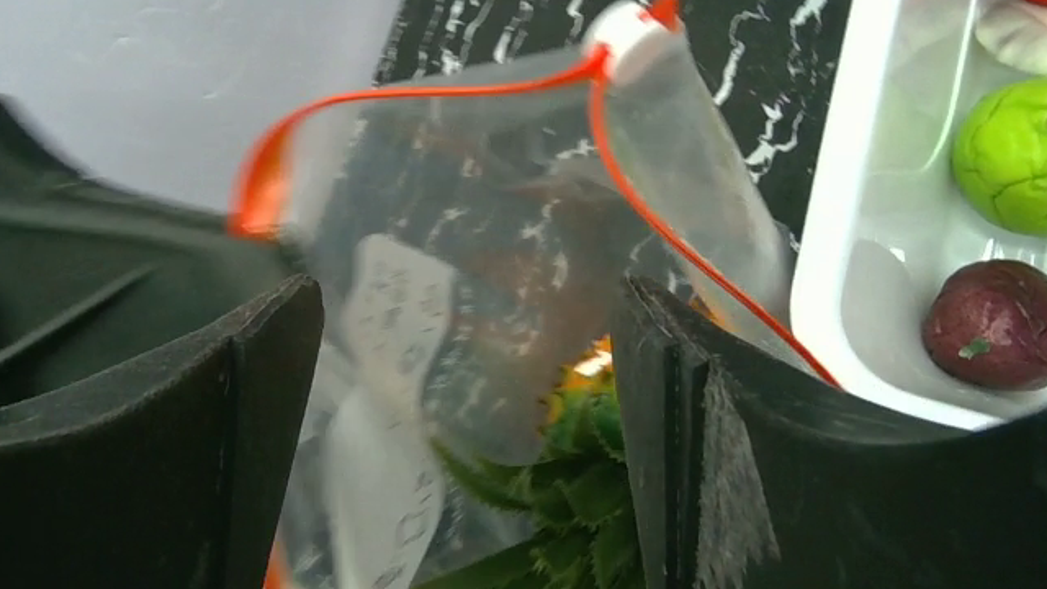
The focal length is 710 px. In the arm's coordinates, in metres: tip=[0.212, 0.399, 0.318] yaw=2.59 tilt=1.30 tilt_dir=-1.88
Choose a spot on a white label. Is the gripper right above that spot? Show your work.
White label: at (383, 486)
Going straight down, the gripper lands at: (848, 380)
Gap right in the picture ≈ -0.206 m
Gap up in the picture ≈ -0.048 m
Picture right, in the arm's axes = (cos(yaw), sin(yaw)) = (cos(2.59), sin(2.59)) = (-0.852, 0.524)
Picture up, in the arm's axes = (-sin(yaw), cos(yaw)) = (-0.524, -0.852)
Move = gap right × picture right + gap up × picture up = -0.206 × (-0.852, 0.524) + (-0.048) × (-0.524, -0.852) = (0.201, -0.067) m
New position = tip + move = (0.212, 0.399) + (0.201, -0.067) = (0.413, 0.332) m
Length of the move = √(0.201² + (-0.067)²) = 0.212 m
Lined up (within 0.02 m)? 0.212 ≥ 0.02, so no
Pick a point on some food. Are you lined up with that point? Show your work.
Food: at (1000, 328)
Going straight down, the gripper lands at: (848, 380)
Gap right in the picture ≈ 0.075 m
Gap up in the picture ≈ 0.011 m
Picture right, in the arm's axes = (cos(yaw), sin(yaw)) = (cos(2.59), sin(2.59)) = (-0.852, 0.524)
Picture up, in the arm's axes = (-sin(yaw), cos(yaw)) = (-0.524, -0.852)
Move = gap right × picture right + gap up × picture up = 0.075 × (-0.852, 0.524) + 0.011 × (-0.524, -0.852) = (-0.070, 0.030) m
New position = tip + move = (0.212, 0.399) + (-0.070, 0.030) = (0.142, 0.429) m
Length of the move = √((-0.070)² + 0.030²) = 0.076 m
Lined up (within 0.02 m)? 0.076 ≥ 0.02, so no
